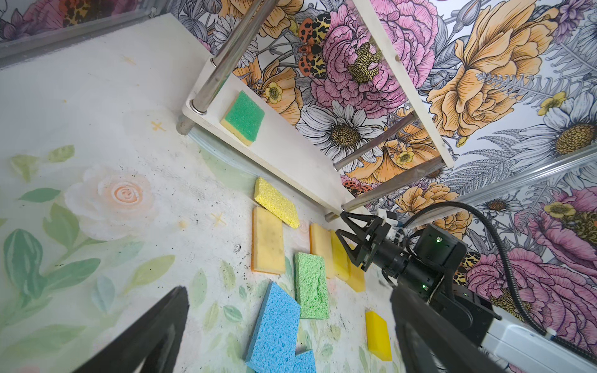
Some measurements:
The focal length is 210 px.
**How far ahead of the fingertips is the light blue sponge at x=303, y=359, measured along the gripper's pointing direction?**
0.129 meters

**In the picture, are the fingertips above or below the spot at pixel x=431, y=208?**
Below

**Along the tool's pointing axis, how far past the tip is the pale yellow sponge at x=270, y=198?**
0.323 meters

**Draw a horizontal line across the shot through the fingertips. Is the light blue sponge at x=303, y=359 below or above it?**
Below

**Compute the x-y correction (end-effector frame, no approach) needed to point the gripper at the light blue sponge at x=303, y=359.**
Right: 0.024 meters; down: 0.328 meters

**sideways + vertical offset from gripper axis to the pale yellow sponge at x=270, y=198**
Left: 0.039 meters; down: 0.147 meters

